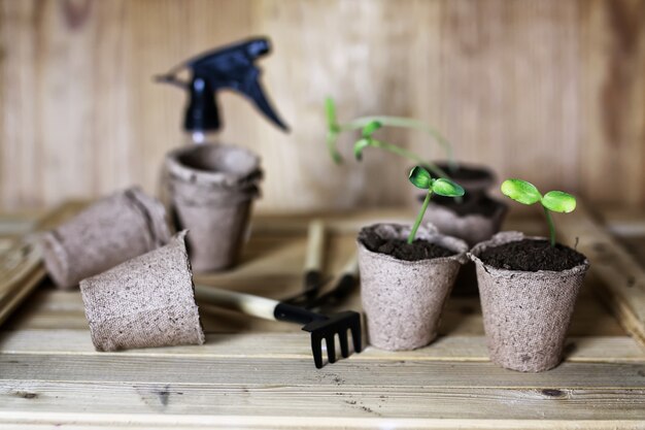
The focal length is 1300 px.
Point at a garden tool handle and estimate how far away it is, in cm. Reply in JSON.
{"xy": [256, 305], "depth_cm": 95.2}
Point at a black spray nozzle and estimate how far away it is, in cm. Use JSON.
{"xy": [219, 78], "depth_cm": 109.7}
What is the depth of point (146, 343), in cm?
90.3
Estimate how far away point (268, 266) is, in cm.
108.3
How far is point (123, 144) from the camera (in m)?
1.257
